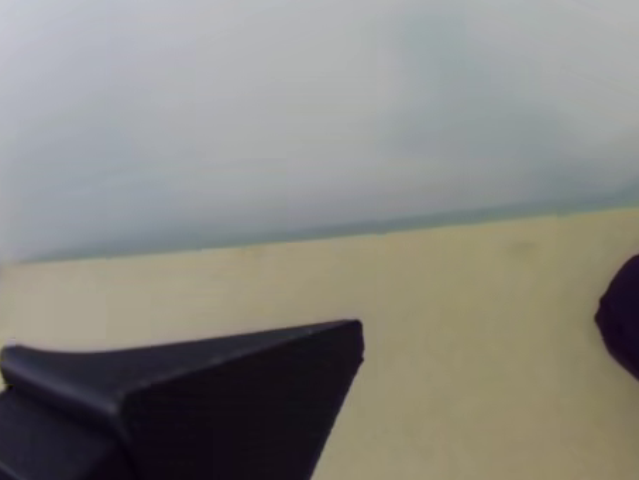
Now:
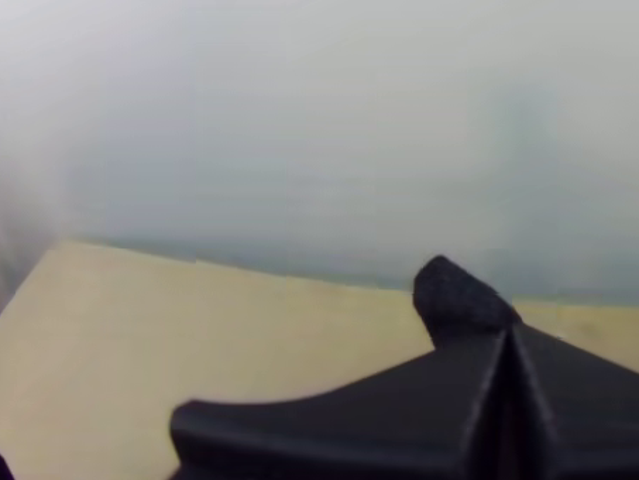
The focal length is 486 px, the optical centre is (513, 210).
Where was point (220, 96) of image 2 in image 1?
[112, 82]
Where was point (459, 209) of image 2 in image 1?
[363, 144]
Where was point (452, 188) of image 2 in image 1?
[351, 123]
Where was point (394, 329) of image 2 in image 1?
[313, 276]
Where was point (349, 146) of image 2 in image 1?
[241, 101]
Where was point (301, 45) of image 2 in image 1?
[176, 11]
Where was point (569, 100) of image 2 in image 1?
[453, 9]
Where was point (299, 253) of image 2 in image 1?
[220, 223]
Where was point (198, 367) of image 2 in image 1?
hidden
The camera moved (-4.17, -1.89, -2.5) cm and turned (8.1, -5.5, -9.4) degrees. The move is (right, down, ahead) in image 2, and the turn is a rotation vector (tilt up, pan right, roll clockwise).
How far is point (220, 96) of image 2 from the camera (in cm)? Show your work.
Same point in image 1: (112, 82)
Lens distortion: too large to triangulate
Estimated depth: about 45.1 cm
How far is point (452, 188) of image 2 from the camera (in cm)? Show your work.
Same point in image 1: (351, 123)
Lens distortion: too large to triangulate
Estimated depth: about 51.9 cm
